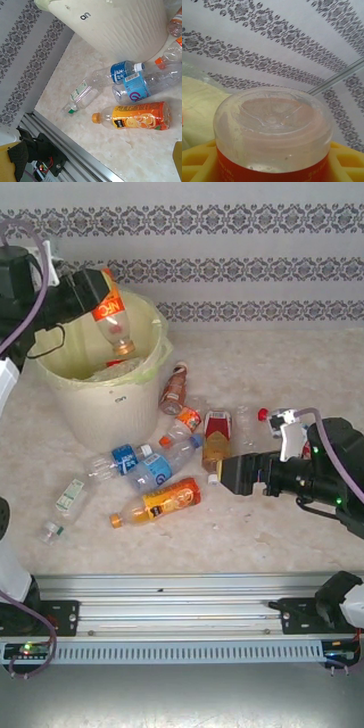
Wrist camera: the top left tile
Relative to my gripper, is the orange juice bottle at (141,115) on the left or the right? right
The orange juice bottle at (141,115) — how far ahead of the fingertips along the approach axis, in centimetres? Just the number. 20.4
